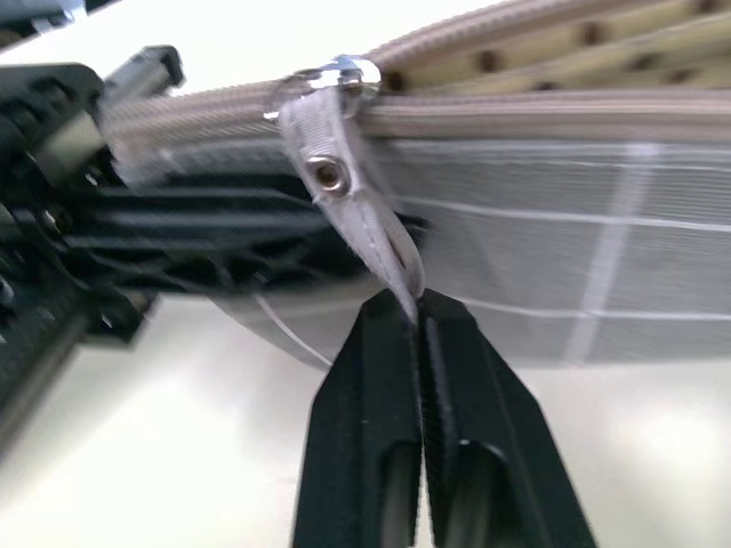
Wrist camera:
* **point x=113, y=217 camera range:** 0.095 m.
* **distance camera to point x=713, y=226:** 0.094 m.
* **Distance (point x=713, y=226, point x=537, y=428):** 0.067 m.
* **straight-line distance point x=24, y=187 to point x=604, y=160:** 0.115 m.
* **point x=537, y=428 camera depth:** 0.063 m.
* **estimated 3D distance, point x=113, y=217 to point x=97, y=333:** 0.036 m.
